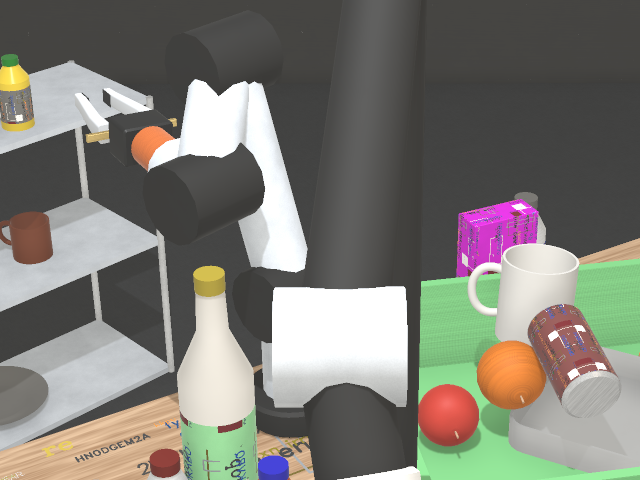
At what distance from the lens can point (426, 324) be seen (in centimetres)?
165.8

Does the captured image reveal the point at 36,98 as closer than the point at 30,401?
Yes

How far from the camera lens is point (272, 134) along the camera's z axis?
1480 millimetres

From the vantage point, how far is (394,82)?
82.2cm

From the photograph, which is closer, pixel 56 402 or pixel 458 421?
pixel 458 421

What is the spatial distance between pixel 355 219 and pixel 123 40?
12.018 ft

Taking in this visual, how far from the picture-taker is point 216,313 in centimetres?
130.8

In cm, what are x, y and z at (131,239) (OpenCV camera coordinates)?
(-38.4, -0.1, 278.3)

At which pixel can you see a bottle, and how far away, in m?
(216, 392), 1.324 m

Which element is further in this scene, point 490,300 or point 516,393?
point 490,300

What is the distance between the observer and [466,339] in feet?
5.507

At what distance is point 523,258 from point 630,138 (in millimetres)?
2461

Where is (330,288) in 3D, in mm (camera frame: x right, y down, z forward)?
(6, 26, 740)

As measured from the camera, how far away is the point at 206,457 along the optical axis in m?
1.361

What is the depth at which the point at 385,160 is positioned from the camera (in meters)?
0.790

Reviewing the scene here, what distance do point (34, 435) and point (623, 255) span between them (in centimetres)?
133.2

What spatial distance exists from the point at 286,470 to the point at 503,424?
1.179 ft

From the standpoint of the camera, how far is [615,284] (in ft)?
5.508
